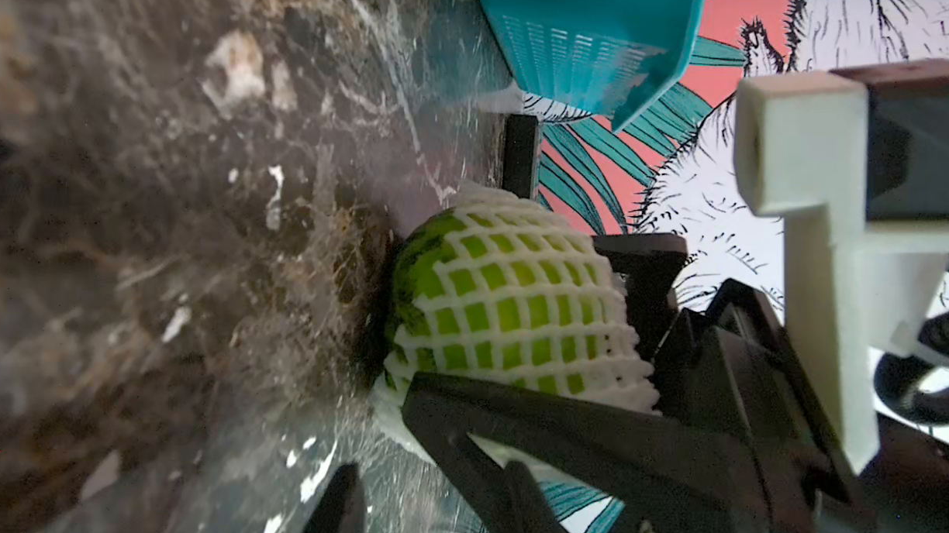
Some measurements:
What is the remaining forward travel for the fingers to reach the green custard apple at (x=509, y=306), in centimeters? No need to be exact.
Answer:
6 centimeters
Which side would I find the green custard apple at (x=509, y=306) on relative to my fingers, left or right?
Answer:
right
